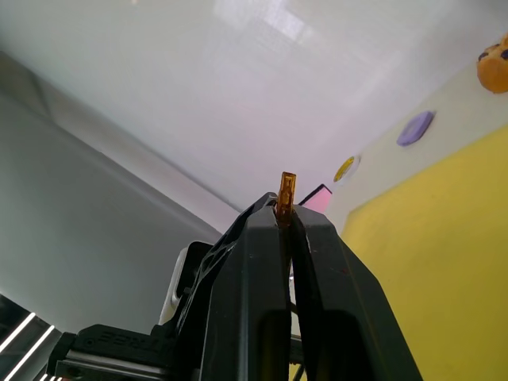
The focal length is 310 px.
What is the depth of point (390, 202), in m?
0.460
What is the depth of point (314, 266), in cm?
6.5
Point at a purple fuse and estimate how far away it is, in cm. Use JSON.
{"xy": [413, 131], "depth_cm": 55.4}
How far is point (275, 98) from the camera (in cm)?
83.5
